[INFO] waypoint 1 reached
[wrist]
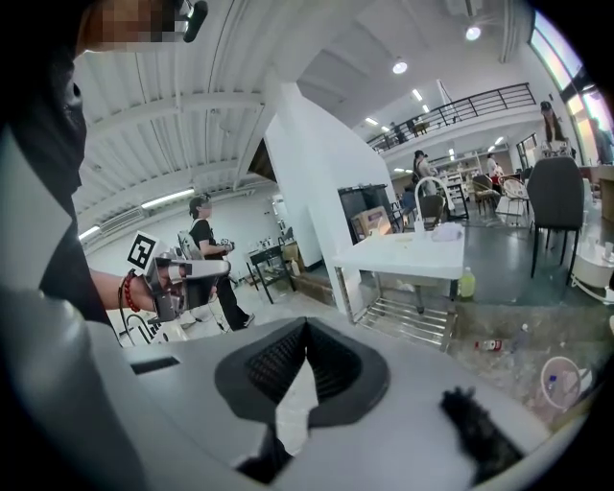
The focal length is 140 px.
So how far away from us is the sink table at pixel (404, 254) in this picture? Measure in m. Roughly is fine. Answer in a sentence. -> The sink table at pixel (404, 254) has a depth from the camera of 0.7 m.
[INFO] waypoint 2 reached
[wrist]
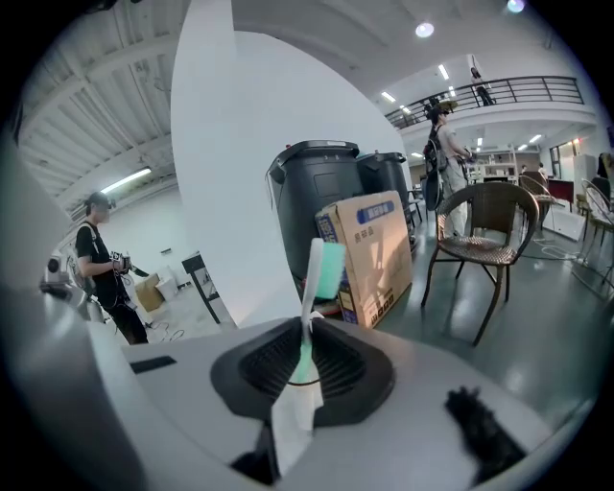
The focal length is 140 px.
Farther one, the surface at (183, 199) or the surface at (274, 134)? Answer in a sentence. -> Seen from the camera, of the surface at (183, 199) and the surface at (274, 134) the further one is the surface at (274, 134).
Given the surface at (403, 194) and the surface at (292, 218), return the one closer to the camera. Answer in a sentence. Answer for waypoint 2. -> Measured from the camera, the closer of the surface at (403, 194) and the surface at (292, 218) is the surface at (292, 218).
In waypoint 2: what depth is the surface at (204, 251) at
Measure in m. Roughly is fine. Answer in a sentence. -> From where the picture was taken, the surface at (204, 251) is about 0.3 m away.
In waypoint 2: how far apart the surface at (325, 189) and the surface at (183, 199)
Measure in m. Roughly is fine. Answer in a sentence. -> As the crow flies, the surface at (325, 189) to the surface at (183, 199) is 0.6 m.
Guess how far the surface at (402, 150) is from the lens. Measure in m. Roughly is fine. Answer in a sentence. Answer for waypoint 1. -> Along the camera's viewing axis, the surface at (402, 150) is 4.6 m out.
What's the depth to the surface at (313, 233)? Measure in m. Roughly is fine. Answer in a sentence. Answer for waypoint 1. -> As far as I can tell, the surface at (313, 233) is 2.3 m from the camera.
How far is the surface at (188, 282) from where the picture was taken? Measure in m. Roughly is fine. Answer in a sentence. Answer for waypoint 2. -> Looking through the camera, the surface at (188, 282) is about 3.0 m away.
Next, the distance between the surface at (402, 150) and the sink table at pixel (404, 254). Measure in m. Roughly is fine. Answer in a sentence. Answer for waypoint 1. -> The surface at (402, 150) and the sink table at pixel (404, 254) sit about 6.5 m from each other.
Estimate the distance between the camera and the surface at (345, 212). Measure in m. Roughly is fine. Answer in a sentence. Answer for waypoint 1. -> The camera is separated from the surface at (345, 212) by 1.6 m.
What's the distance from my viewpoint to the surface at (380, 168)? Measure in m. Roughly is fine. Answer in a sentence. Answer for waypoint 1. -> The camera sees the surface at (380, 168) at a depth of 3.6 m.
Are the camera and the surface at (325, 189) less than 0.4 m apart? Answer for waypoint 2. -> no
